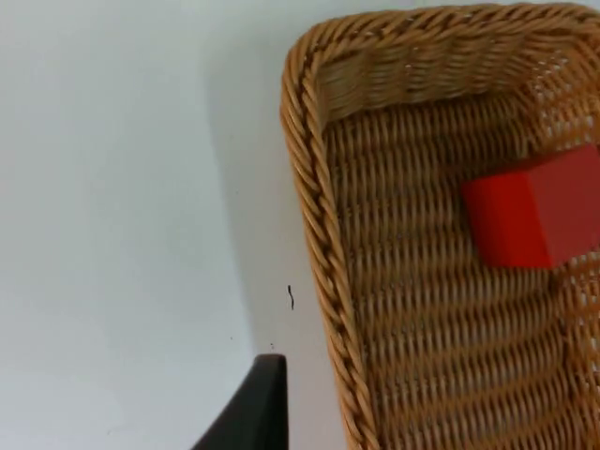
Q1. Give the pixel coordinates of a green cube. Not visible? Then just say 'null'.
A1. null

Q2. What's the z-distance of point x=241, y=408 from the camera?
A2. 0.124m

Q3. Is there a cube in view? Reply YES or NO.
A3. YES

